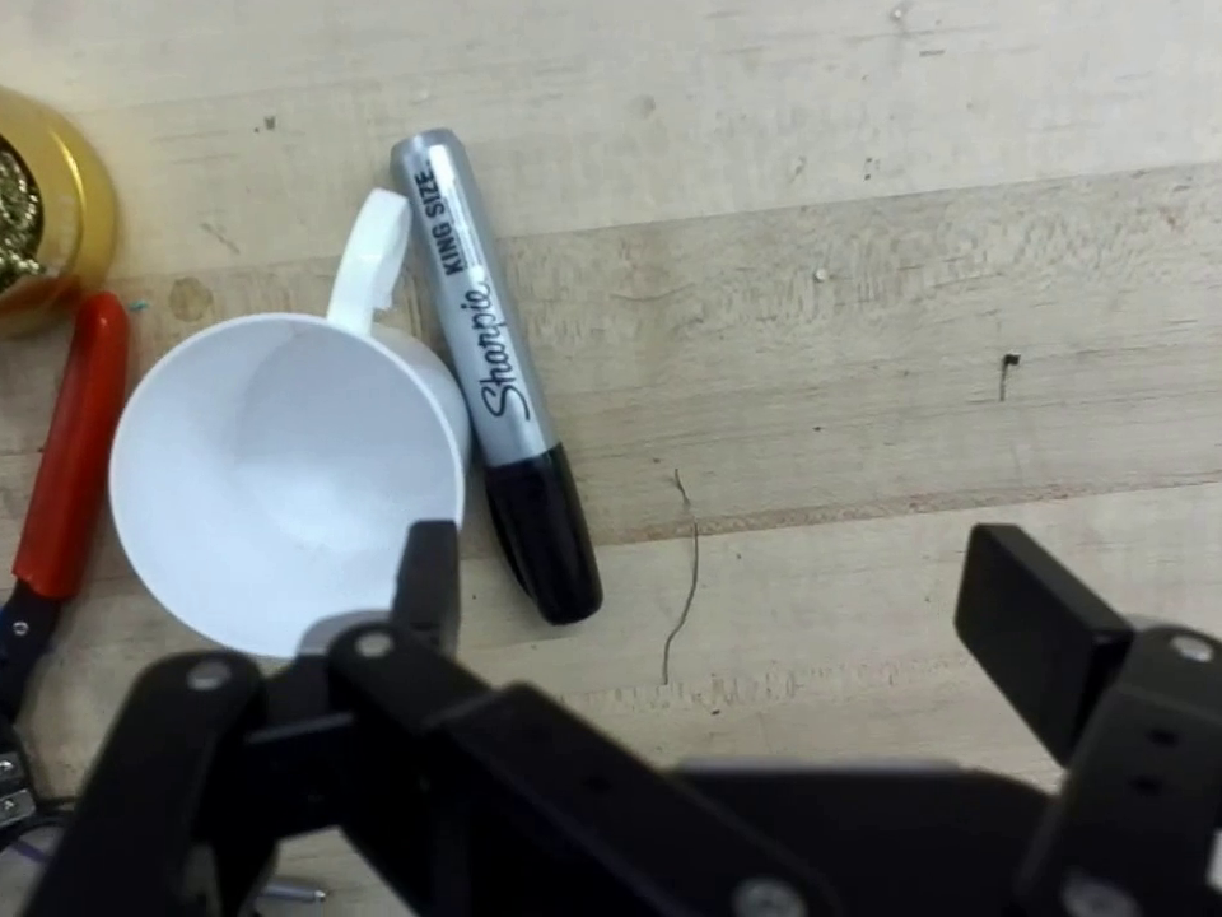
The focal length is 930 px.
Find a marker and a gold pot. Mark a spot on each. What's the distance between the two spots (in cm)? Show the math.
Marker: at (498, 369), depth ≈ 24.9 cm
Gold pot: at (74, 190), depth ≈ 23.8 cm
Difference across the image ≈ 11.6 cm
Depth difference = 24.9 - 23.8 = 1.1 cm
Total distance = √(difference across the image² + depth difference²) = √(11.6² + 1.1²) = 11.7 cm
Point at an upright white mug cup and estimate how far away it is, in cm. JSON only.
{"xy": [276, 460], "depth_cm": 26.4}
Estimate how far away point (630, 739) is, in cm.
29.1
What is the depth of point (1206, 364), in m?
0.27
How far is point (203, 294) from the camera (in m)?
0.27
